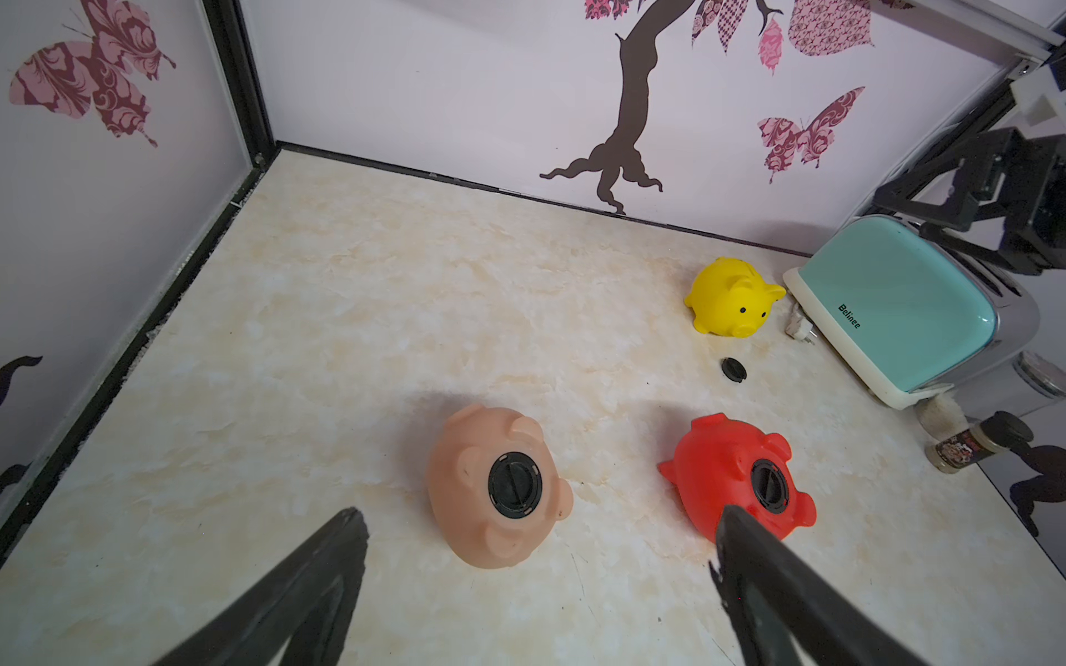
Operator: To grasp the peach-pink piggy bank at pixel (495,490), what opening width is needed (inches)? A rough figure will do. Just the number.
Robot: 4
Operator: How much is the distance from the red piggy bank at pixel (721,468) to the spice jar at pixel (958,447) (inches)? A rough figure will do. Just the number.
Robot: 18
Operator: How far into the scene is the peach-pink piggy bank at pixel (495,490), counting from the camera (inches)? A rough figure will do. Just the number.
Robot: 11
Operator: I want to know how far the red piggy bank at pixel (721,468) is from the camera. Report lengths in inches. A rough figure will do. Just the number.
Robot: 14
